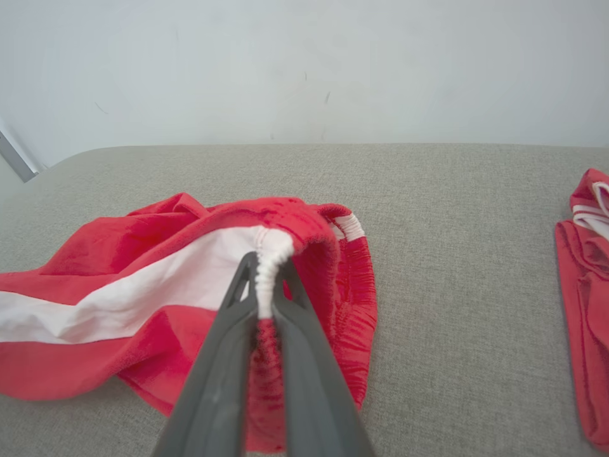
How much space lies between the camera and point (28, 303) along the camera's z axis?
0.550 ft

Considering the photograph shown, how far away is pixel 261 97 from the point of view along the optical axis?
1.778 feet

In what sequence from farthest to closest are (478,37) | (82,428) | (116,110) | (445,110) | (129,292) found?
1. (116,110)
2. (445,110)
3. (478,37)
4. (82,428)
5. (129,292)

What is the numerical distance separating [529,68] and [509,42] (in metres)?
0.041

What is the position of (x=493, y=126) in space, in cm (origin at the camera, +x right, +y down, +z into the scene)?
(26.4, -14.3, 45.6)

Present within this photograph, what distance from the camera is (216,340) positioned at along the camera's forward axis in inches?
2.60

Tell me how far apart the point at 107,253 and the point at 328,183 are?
18.9cm

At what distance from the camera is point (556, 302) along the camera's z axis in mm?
174

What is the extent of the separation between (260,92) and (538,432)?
54.3 cm

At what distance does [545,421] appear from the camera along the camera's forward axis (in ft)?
0.447

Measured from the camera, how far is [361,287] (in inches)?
7.29

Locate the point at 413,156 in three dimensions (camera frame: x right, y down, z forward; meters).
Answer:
(0.109, -0.072, 0.322)

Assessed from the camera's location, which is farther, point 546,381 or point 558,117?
point 558,117

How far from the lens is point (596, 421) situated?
12.8 cm

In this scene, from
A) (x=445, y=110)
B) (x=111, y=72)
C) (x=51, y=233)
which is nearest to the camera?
(x=51, y=233)

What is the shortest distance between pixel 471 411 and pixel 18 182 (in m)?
1.259

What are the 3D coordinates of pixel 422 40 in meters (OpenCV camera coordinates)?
(0.153, -0.245, 0.415)

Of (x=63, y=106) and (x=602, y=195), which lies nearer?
(x=602, y=195)

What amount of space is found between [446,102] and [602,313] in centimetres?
37.5

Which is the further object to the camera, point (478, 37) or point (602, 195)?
point (478, 37)

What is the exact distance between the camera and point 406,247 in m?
0.217

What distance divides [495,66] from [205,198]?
39.6 cm

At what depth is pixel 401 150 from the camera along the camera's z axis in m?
0.340
